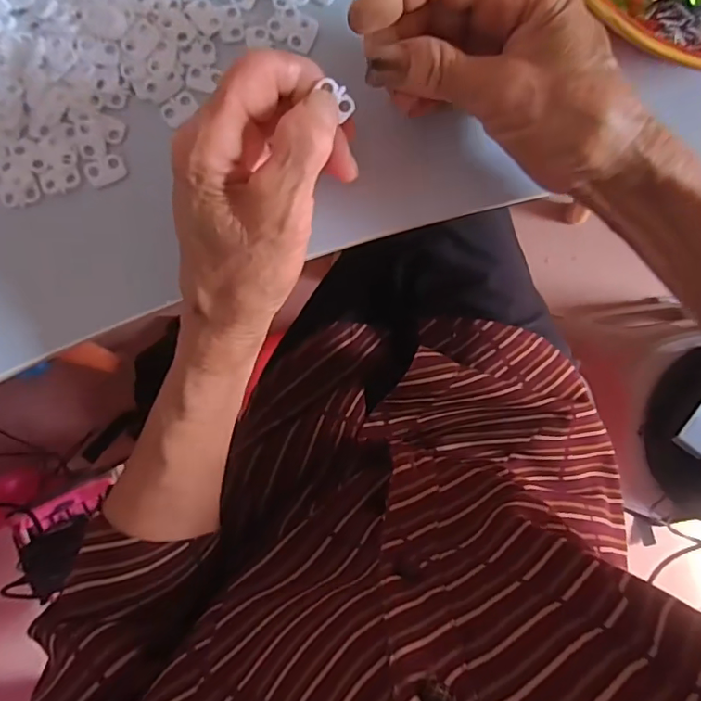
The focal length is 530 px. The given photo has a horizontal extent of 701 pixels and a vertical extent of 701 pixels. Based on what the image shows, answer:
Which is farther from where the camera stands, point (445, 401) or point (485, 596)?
point (445, 401)

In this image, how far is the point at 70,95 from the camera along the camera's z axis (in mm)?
250

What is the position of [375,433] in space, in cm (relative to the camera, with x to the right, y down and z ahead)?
(1.9, 6.1, 39.6)

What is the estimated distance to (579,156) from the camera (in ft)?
0.644

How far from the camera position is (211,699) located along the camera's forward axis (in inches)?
8.89

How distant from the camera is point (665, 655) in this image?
0.217m

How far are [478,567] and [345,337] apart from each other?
0.212 metres

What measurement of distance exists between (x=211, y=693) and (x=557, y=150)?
0.260 m

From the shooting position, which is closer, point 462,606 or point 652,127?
point 652,127

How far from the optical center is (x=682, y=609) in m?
0.233

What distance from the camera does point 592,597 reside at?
0.244 metres

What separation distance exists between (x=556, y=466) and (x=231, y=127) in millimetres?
335

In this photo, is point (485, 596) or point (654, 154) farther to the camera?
point (485, 596)

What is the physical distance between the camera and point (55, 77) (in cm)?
24.7

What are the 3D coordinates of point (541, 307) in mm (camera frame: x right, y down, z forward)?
(165, -38, 444)

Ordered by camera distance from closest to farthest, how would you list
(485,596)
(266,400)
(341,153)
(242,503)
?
(341,153)
(485,596)
(242,503)
(266,400)

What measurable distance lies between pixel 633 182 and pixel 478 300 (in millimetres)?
207

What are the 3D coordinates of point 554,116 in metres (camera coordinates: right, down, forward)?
(0.077, -0.089, 0.190)

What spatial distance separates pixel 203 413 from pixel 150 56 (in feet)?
0.570

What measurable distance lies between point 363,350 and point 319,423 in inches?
3.25

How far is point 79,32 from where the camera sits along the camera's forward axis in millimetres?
246

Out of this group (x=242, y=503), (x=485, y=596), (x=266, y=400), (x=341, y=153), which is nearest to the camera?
(x=341, y=153)

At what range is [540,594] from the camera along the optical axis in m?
0.248
